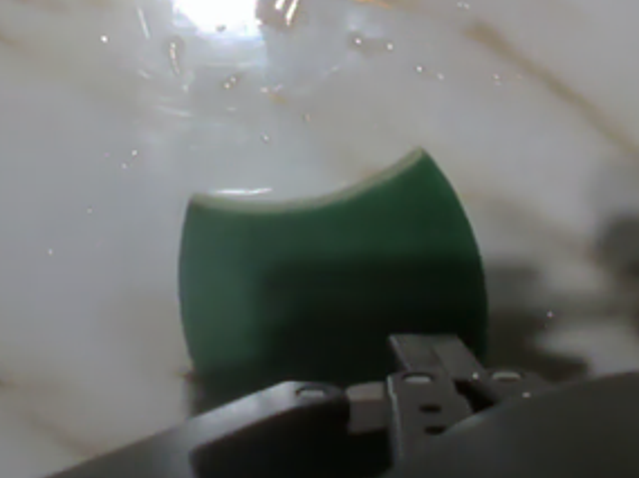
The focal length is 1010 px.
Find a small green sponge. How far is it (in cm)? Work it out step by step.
Pixel: (323, 274)
Opposite edges: (182, 310), (476, 248)
Size in the image = √((476 − 182)² + (310 − 248)²) = 300 px
True size ≈ 10.3 cm
Distance from the camera = focal length × true size / size in the image = 1010 × 10.3 / 300 = 34.7 cm
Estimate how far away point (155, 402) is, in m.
0.358
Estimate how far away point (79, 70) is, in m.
0.358
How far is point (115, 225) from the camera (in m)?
0.358
